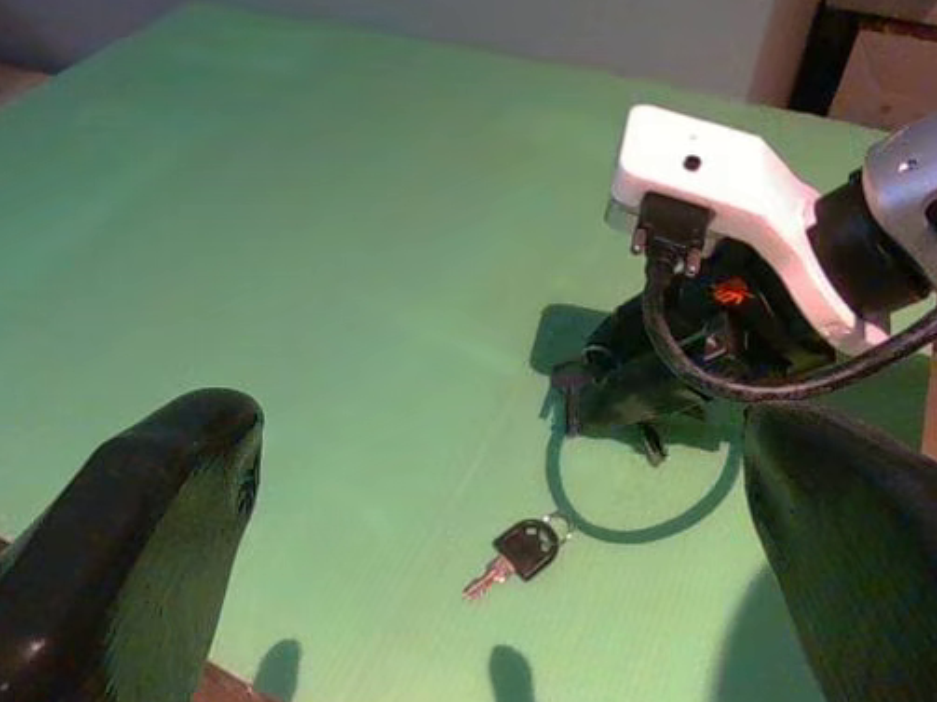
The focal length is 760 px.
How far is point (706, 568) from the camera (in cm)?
28.3
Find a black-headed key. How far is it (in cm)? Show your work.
Pixel: (529, 546)
Opposite edges: (463, 595), (551, 529)
Span in pixels = sqrt((551 - 463)**2 + (595 - 529)**2) = 110 px
Physical span ~ 4.3 cm
Depth = focal length * physical span / span in pixels = 760 * 4.3 / 110 = 29.7 cm
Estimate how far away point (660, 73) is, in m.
0.521
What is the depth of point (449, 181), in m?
0.449
